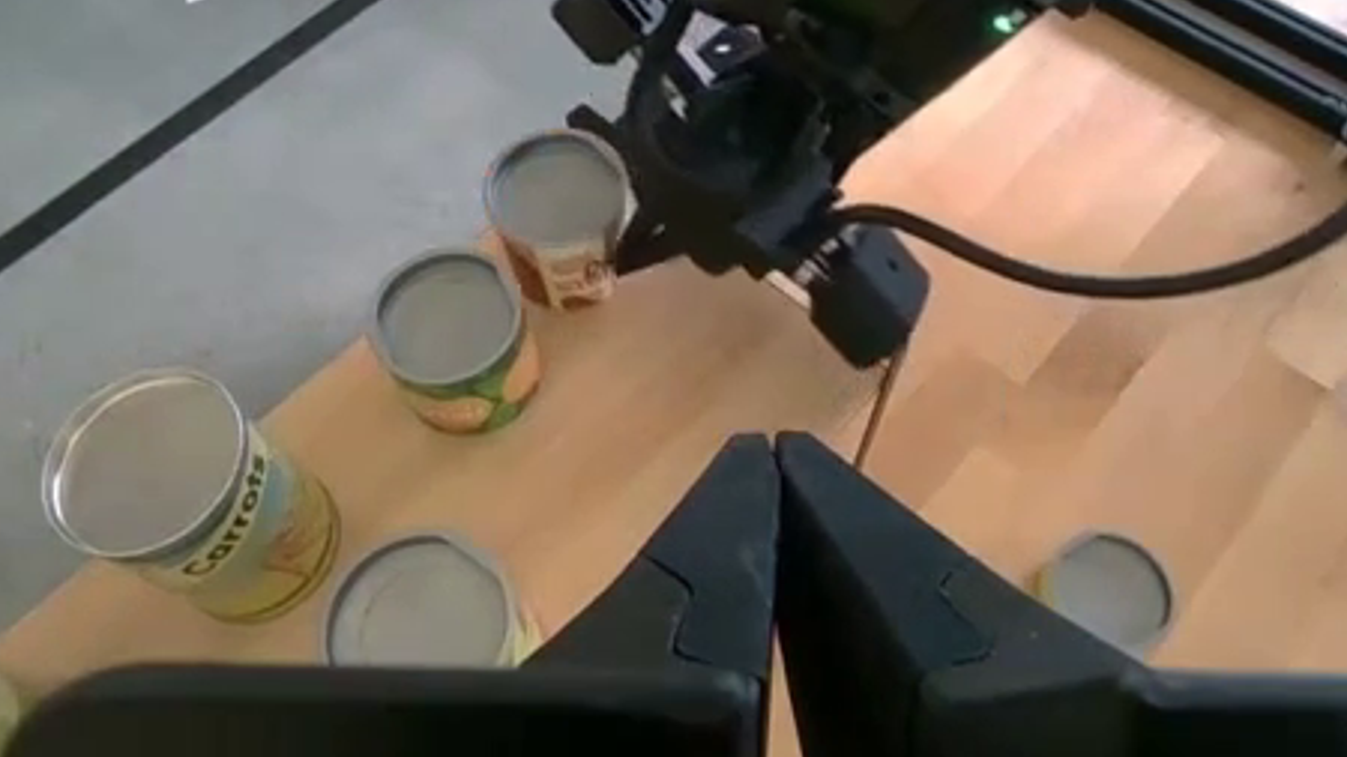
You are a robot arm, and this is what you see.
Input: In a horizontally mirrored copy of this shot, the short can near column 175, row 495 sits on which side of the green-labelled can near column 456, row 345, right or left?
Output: right
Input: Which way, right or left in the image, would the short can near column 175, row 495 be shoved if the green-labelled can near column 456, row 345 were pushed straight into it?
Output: left
